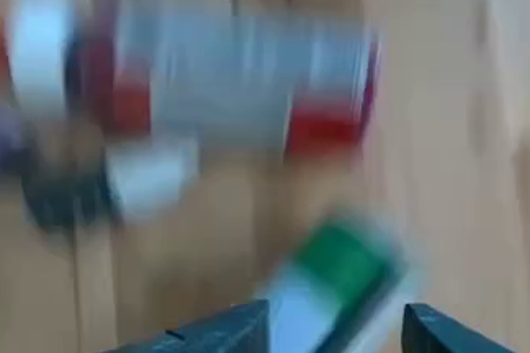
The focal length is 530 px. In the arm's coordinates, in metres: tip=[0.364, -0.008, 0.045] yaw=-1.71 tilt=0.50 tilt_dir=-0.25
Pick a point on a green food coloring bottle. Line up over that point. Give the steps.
Green food coloring bottle: pixel (323, 291)
Going straight down, the gripper lands at: (319, 319)
Error right in the picture ≈ 0.001 m
Error up in the picture ≈ 0.008 m
Picture right, in the arm's axes = (cos(yaw), sin(yaw)) = (cos(-1.71), sin(-1.71)) = (-0.139, -0.990)
Picture up, in the arm's axes = (-sin(yaw), cos(yaw)) = (0.990, -0.139)
Move = error right × picture right + error up × picture up = 0.001 × (-0.139, -0.990) + 0.008 × (0.990, -0.139) = (0.008, -0.002) m
Goal = tip + move = (0.364, -0.008) + (0.008, -0.002) = (0.372, -0.010) m
Length of the move = √(0.008² + (-0.002)²) = 0.008 m
Lined up already (within 0.02 m)? 0.008 < 0.02, so yes
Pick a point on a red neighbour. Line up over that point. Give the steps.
Red neighbour: pixel (202, 71)
Going straight down, the gripper lands at: (319, 319)
Error right in the picture ≈ -0.033 m
Error up in the picture ≈ 0.064 m
Picture right, in the arm's axes = (cos(yaw), sin(yaw)) = (cos(-1.71), sin(-1.71)) = (-0.139, -0.990)
Picture up, in the arm's axes = (-sin(yaw), cos(yaw)) = (0.990, -0.139)
Move = error right × picture right + error up × picture up = -0.033 × (-0.139, -0.990) + 0.064 × (0.990, -0.139) = (0.068, 0.024) m
Goal = tip + move = (0.364, -0.008) + (0.068, 0.024) = (0.432, 0.016) m
Length of the move = √(0.068² + 0.024²) = 0.072 m
Lined up already (within 0.02 m)? 0.072 ≥ 0.02, so no
